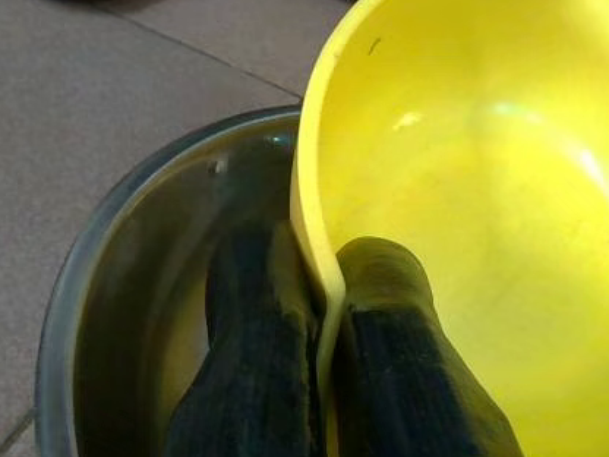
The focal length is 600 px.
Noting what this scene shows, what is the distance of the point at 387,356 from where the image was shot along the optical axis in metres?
0.065

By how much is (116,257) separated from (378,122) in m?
0.063

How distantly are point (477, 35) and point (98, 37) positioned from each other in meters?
0.150

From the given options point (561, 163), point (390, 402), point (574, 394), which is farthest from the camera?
point (561, 163)

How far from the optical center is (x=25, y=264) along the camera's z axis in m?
0.141

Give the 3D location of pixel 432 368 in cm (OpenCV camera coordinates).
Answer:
(1.4, 1.5, 6.3)

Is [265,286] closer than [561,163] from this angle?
Yes

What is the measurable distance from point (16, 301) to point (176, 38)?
0.456 ft

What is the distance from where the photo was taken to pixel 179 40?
235mm

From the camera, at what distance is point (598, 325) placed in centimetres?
13.5

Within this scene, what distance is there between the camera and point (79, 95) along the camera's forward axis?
0.635 ft

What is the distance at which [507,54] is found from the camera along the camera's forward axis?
0.139 meters

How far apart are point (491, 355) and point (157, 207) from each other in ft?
0.263

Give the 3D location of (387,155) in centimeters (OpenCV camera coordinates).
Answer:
(1.8, -1.6, 13.4)

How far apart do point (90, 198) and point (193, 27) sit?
0.113 metres

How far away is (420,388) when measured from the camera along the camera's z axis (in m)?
0.061

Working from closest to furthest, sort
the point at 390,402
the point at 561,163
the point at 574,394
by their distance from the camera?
1. the point at 390,402
2. the point at 574,394
3. the point at 561,163

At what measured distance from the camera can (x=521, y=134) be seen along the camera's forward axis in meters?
0.146

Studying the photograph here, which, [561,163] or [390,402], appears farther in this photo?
[561,163]

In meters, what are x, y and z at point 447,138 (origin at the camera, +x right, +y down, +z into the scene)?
(0.034, -0.021, 0.141)

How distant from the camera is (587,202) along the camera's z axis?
5.68 inches

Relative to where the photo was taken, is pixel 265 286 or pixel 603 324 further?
pixel 603 324

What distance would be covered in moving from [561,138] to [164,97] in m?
0.129
